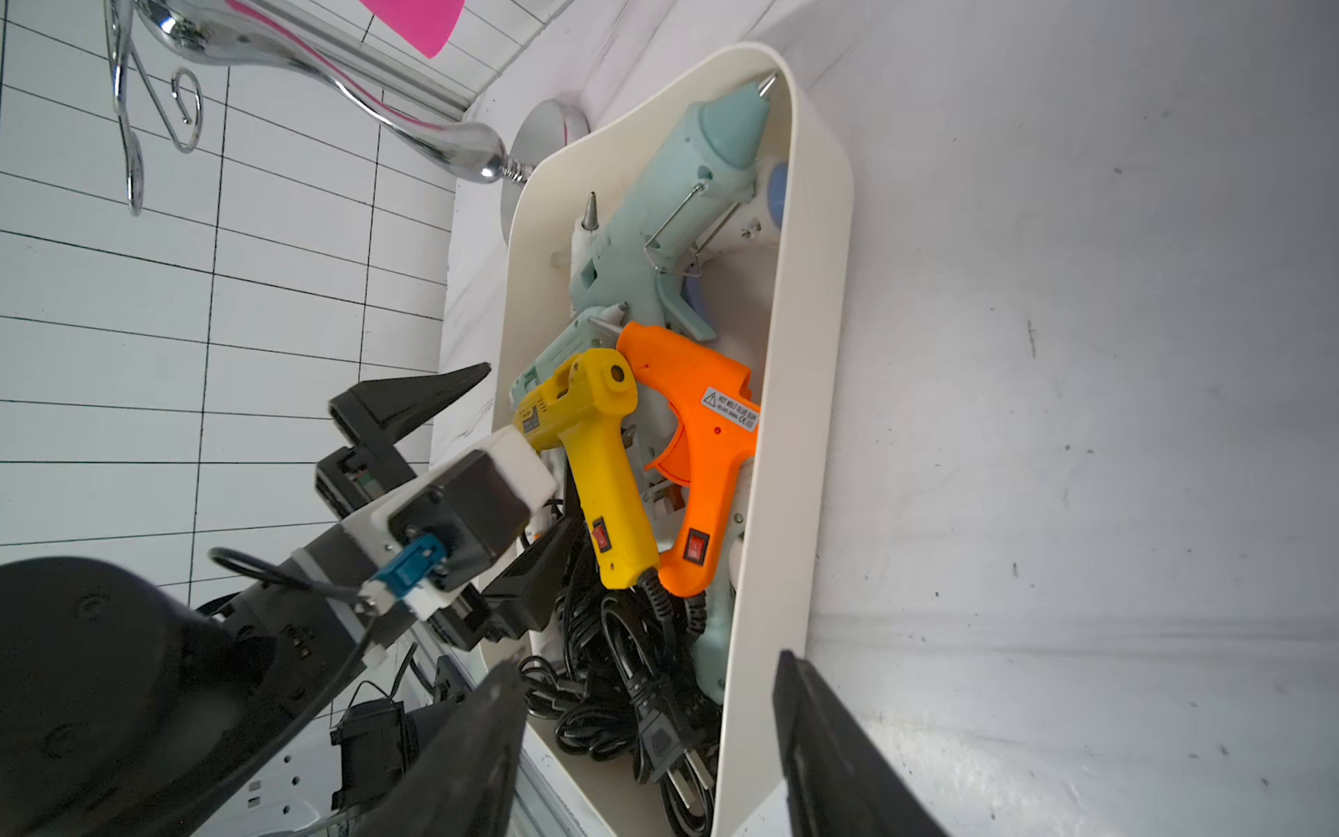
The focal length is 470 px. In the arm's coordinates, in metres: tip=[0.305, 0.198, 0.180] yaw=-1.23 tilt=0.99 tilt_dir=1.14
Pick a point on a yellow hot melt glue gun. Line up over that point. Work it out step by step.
Yellow hot melt glue gun: at (602, 464)
Spot straight below the gripper: (931, 587)
Offset right in the picture ≈ -0.095 m
Offset up in the picture ≈ 0.049 m
Picture right, in the arm's axes = (cos(yaw), sin(yaw)) = (cos(-1.23), sin(-1.23)) = (0.334, -0.942)
Picture up, in the arm's axes = (-sin(yaw), cos(yaw)) = (0.942, 0.334)
Move = offset right * picture right + offset up * picture up = -0.095 * (0.334, -0.942) + 0.049 * (0.942, 0.334) = (0.014, 0.106) m
New position = tip + move = (0.305, 0.198) + (0.014, 0.106) = (0.319, 0.304) m
Distance to move = sqrt(0.014^2 + 0.106^2) = 0.107 m
Already lined up (within 0.02 m)? 0.107 >= 0.02, so no
